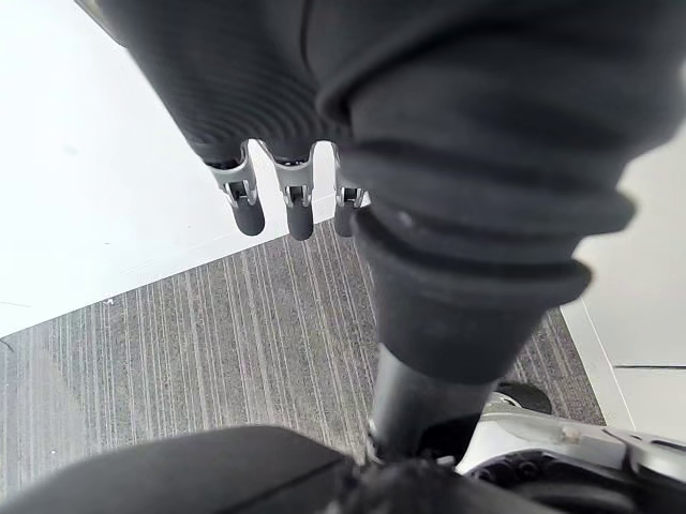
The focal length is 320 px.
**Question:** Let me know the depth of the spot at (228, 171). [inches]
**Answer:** 4.8

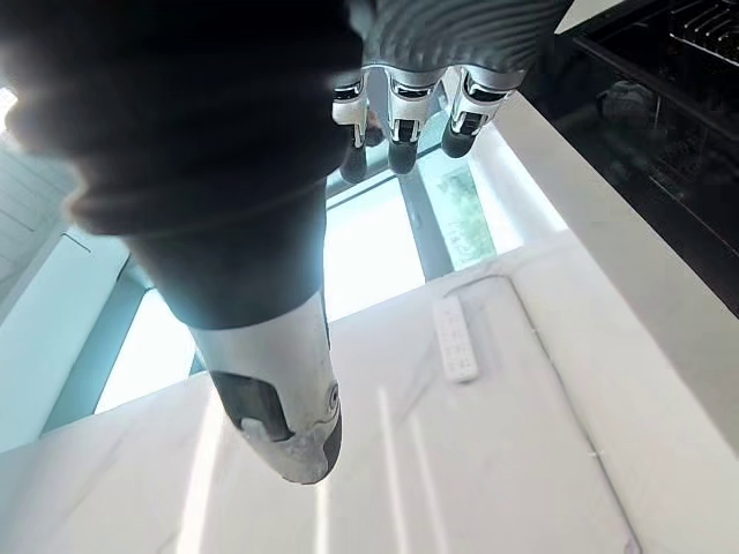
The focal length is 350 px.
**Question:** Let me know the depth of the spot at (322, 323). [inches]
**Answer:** 2.9

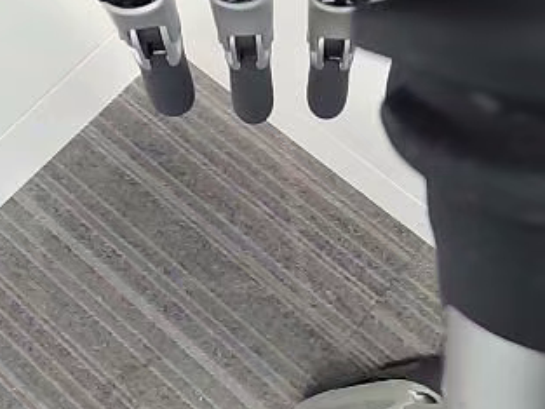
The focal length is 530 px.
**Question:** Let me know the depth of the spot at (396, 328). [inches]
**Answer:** 24.2

